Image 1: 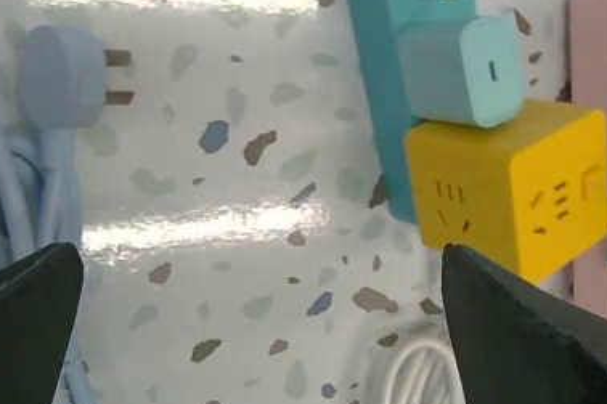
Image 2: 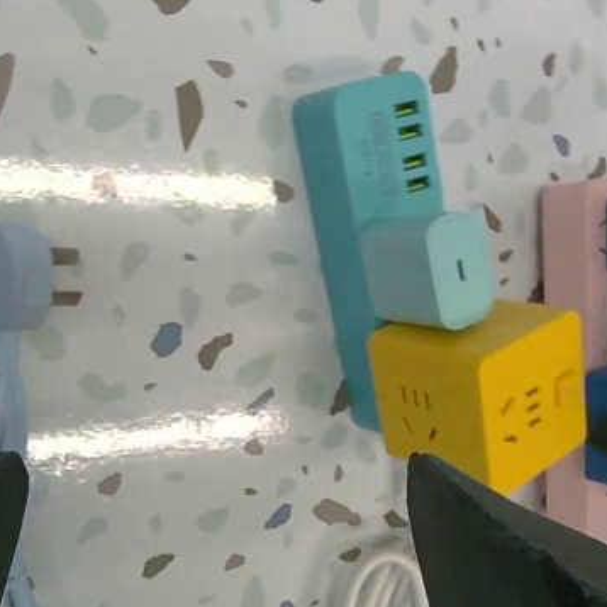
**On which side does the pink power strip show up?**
Right

